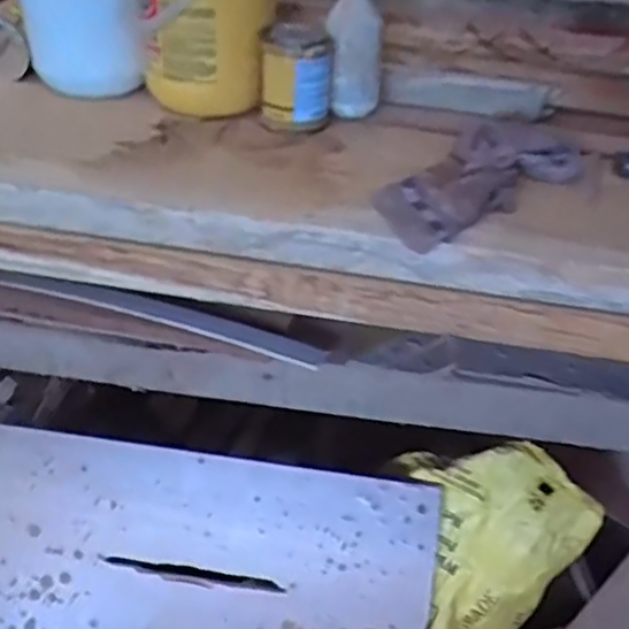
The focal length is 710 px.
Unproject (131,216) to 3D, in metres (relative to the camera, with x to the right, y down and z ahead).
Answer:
(-0.180, -0.096, 0.700)

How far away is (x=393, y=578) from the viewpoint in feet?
3.590

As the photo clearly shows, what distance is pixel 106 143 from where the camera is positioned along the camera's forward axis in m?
0.804

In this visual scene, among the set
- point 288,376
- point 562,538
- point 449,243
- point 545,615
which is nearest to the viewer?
point 449,243

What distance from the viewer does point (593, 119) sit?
940 millimetres

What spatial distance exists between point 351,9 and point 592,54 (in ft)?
1.260

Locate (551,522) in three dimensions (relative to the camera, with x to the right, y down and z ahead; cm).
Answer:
(34.9, 30.7, 105.2)

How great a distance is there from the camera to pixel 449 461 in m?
1.112

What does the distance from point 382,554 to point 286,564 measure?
0.486 feet

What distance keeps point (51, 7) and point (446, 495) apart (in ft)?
2.886

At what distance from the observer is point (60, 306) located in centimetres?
89.5

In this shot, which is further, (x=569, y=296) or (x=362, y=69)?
(x=362, y=69)

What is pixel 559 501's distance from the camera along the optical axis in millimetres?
1043

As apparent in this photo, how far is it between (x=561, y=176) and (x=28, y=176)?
0.571m

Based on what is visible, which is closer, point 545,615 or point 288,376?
point 288,376

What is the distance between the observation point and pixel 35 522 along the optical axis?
1136mm

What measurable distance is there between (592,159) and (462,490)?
0.544 m

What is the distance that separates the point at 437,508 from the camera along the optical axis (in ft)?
3.619

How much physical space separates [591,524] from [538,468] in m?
0.121

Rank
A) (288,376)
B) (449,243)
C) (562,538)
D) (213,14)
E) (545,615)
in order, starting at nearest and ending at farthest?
1. (449,243)
2. (213,14)
3. (288,376)
4. (562,538)
5. (545,615)

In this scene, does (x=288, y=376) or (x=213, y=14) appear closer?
(x=213, y=14)

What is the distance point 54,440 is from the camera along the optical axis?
1147mm

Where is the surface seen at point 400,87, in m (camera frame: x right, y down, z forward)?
(0.111, -0.291, 0.910)
